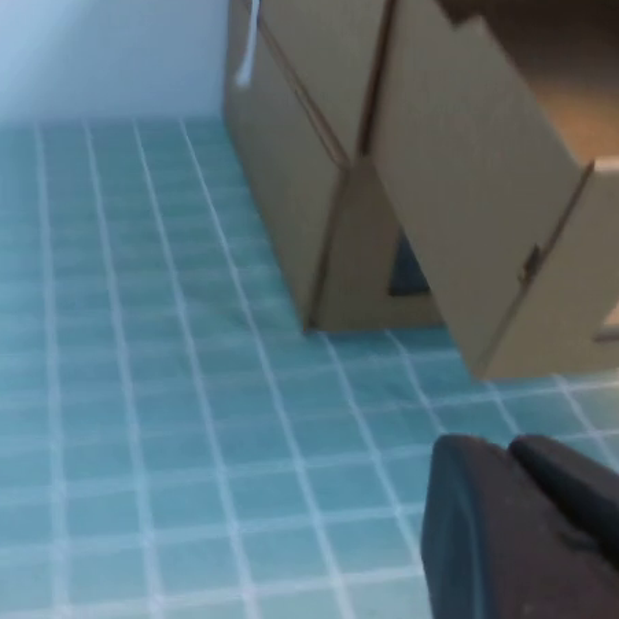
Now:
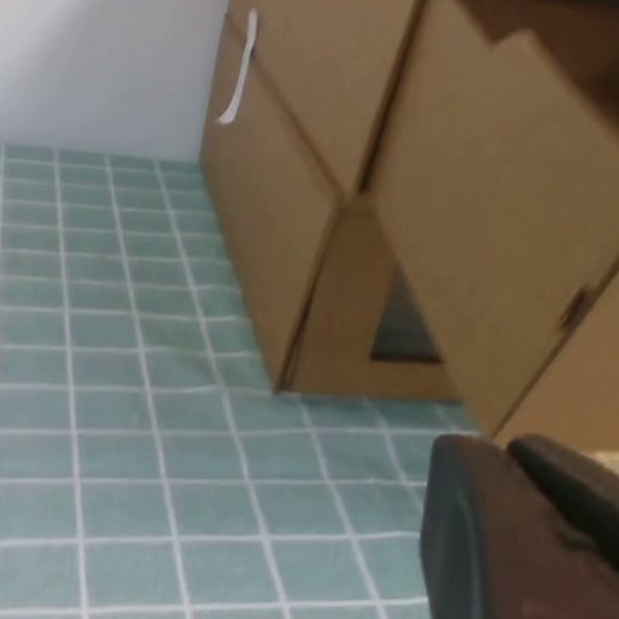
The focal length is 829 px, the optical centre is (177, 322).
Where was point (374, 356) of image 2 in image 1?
[391, 291]
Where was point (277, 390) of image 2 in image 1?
[306, 331]
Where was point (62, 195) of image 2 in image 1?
[97, 168]
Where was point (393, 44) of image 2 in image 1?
[372, 22]
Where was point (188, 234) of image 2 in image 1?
[217, 190]
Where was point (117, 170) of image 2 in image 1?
[145, 135]
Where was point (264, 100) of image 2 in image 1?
[271, 63]
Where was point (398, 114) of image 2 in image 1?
[384, 84]
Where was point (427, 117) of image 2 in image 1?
[407, 88]
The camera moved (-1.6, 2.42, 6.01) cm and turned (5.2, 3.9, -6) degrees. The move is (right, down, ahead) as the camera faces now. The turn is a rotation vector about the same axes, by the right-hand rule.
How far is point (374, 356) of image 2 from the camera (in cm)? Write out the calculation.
Match in image 1: (391, 291)
Lens distortion: small
With the camera's turn undone = (391, 291) rotated by (-5.2, -3.9, 6) degrees = (330, 385)
Disparity in x = 330 − 374 = -44 px
Pixels from centre = 330 − 177 = 153 px
Depth = (focal length × move right − pixels from centre × move ahead) / disparity = (829 × (-1.6) − 153 × 6.01) / (-44) = (-1326.4 − 919.53) / (-44) = -2245.93 / (-44) = 51.0 cm
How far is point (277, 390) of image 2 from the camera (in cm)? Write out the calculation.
Match in image 1: (306, 331)
Lens distortion: small
With the camera's turn undone = (306, 331) rotated by (-5.2, -3.9, 6) degrees = (244, 417)
Disparity in x = 244 − 277 = -33 px
Pixels from centre = 244 − 177 = 67 px
Depth = (focal length × move right − pixels from centre × move ahead) / disparity = (829 × (-1.6) − 67 × 6.01) / (-33) = (-1326.4 − 402.67) / (-33) = -1729.07 / (-33) = 52.4 cm
